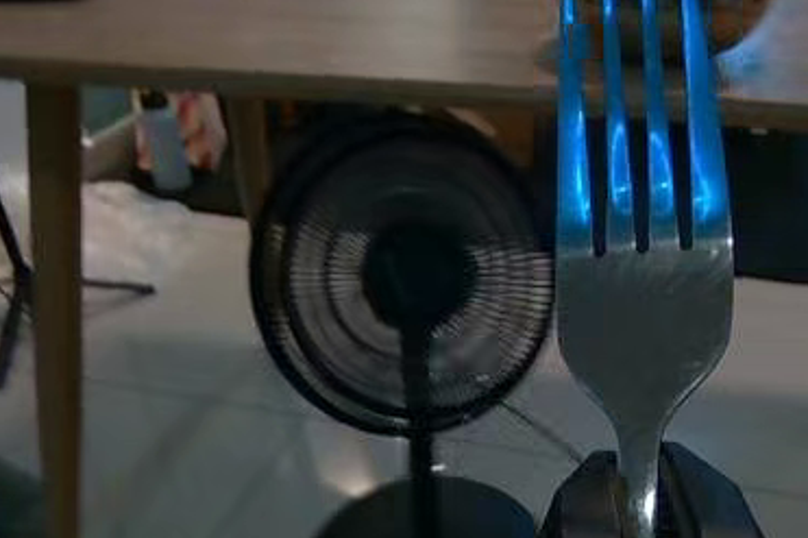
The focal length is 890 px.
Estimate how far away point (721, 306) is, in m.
0.118
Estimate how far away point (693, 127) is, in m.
0.132
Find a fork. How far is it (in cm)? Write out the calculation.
Location: (643, 312)
Endpoints: (563, 349), (726, 345)
Apparent span = sqrt((726 - 563)**2 + (349 - 345)**2) = 163 px
Actual span ~ 2.2 cm
Depth = focal length * actual span / apparent span = 890 * 2.2 / 163 = 12.0 cm
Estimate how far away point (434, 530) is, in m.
1.094
